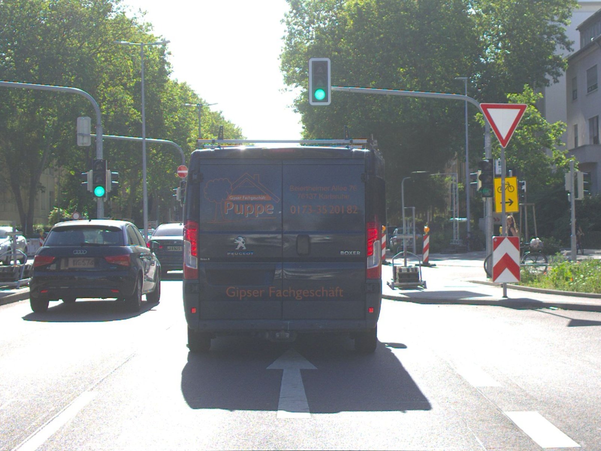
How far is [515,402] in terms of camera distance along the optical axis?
413 inches

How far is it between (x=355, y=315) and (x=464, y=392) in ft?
6.30

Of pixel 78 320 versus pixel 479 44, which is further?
pixel 479 44

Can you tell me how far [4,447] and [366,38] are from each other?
6999 cm

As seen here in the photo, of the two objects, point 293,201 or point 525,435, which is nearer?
point 525,435

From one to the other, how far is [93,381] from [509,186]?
72.0ft

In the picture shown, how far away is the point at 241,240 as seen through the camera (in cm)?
1264

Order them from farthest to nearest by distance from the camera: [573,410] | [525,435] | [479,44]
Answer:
1. [479,44]
2. [573,410]
3. [525,435]

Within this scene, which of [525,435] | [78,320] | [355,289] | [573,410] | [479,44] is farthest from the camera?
[479,44]

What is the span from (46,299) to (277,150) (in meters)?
7.67

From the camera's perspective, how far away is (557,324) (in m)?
16.9

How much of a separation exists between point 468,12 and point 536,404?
2757 inches

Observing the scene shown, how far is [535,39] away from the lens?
78.2 metres

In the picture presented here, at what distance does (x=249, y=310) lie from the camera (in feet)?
41.5

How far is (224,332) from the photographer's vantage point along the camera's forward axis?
12.6 m

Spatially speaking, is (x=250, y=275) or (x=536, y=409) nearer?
(x=536, y=409)

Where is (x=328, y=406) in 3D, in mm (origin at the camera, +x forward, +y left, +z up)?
(10167, -218, -1417)

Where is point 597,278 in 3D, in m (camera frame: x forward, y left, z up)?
(24.95, -5.76, -1.02)

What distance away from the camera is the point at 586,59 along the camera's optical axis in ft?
260

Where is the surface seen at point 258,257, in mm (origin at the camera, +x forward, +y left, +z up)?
(12625, 408, -314)

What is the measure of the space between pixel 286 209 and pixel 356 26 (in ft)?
223

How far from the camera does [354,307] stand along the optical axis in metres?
12.7

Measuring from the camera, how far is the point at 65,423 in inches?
367
